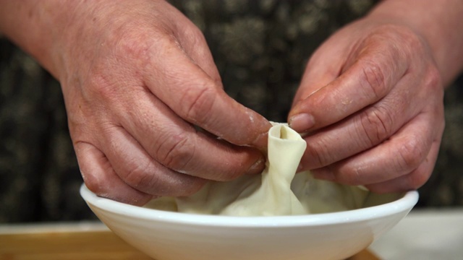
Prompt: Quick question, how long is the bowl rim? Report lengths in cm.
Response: 17.9 centimetres

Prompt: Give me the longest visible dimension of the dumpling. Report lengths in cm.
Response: 14.7 centimetres

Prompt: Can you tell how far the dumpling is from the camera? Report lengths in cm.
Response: 46.1 centimetres

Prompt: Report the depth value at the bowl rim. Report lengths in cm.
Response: 39.1 centimetres

